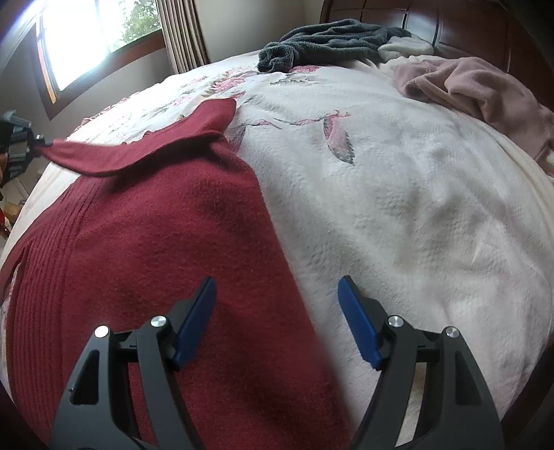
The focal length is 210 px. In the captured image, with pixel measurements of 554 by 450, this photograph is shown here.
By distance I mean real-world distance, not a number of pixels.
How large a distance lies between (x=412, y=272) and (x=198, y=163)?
0.219 metres

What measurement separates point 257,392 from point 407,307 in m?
0.098

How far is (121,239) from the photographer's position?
6.40 inches

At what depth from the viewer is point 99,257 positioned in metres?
0.154

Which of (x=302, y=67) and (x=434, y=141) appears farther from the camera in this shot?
(x=302, y=67)

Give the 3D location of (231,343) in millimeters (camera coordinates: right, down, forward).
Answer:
(-26, 65, 106)

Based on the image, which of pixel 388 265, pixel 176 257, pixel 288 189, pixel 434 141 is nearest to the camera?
pixel 388 265

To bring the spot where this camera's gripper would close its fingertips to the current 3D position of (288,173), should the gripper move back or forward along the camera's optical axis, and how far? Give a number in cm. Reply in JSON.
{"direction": "forward", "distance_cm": 5.2}

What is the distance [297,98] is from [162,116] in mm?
391

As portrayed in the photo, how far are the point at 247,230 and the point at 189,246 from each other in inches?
1.76

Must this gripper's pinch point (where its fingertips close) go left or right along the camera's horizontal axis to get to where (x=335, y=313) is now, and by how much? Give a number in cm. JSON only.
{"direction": "right", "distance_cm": 3.2}

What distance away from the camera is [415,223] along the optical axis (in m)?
0.144

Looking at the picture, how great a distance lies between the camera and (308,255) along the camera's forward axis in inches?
5.32

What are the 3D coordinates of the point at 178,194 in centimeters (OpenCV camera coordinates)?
(-9.4, -3.2, 18.3)

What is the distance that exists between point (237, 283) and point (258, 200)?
6.4cm

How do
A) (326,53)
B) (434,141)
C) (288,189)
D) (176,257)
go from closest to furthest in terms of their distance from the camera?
(176,257) → (288,189) → (434,141) → (326,53)

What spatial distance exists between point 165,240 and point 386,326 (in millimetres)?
159

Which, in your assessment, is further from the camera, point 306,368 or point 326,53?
point 326,53

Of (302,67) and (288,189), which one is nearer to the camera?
(288,189)

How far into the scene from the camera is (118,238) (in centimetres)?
16.4

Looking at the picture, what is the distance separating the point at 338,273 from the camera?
0.125 m

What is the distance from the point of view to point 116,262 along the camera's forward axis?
147 millimetres

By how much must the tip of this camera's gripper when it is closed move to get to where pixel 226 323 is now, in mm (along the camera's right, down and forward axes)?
(-31, 19, -16)

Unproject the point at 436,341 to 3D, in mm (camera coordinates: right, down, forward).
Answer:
(66, 47, 60)

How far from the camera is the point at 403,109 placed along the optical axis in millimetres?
264

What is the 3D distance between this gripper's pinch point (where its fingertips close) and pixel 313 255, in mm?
29

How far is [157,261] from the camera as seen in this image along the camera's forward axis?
0.143 metres
